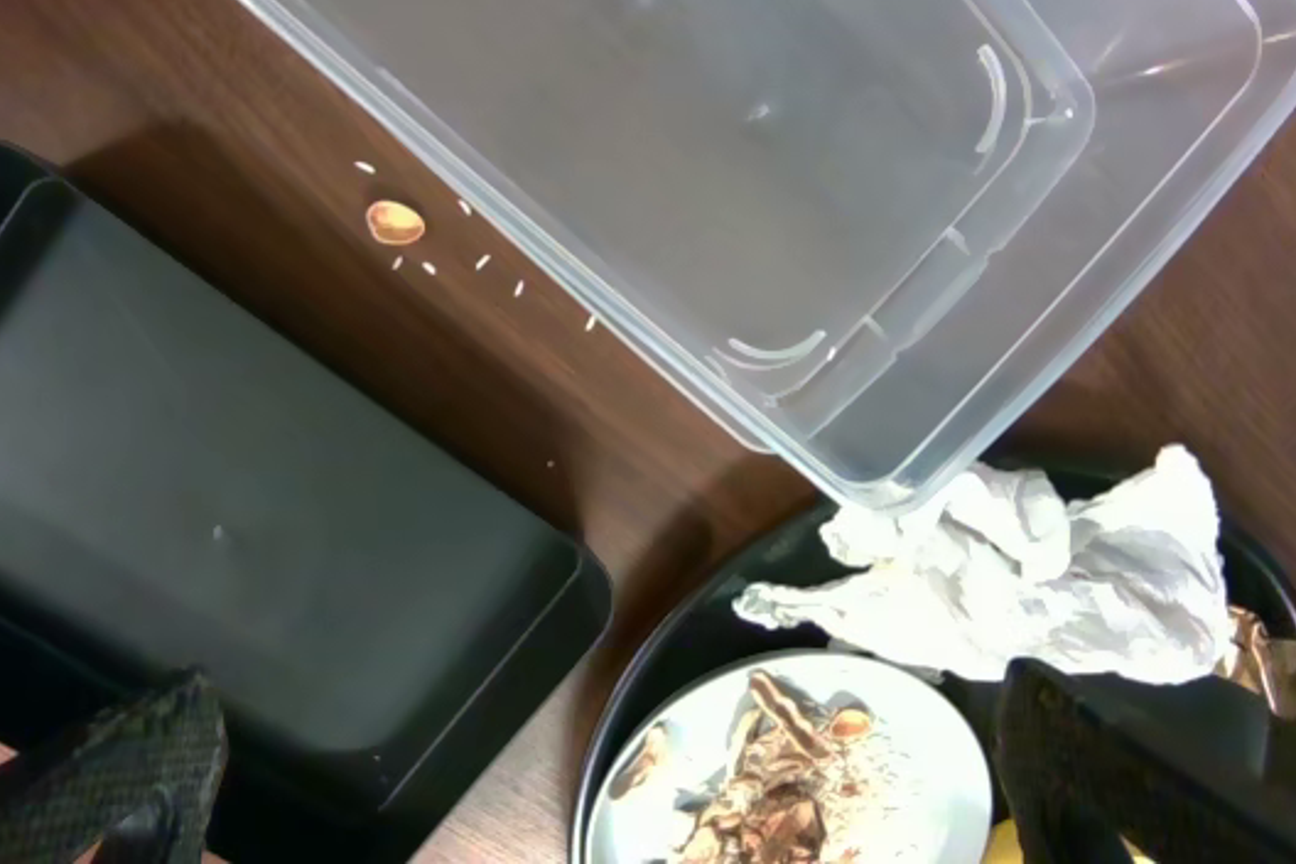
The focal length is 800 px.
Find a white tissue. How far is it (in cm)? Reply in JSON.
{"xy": [1014, 573], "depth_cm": 31.8}
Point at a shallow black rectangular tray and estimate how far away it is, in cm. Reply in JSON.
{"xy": [11, 646], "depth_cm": 31.6}
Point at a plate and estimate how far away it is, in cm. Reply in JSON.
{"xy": [938, 764], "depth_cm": 36.1}
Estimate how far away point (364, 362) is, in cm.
30.9
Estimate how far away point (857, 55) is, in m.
0.299
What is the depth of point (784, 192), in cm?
30.8
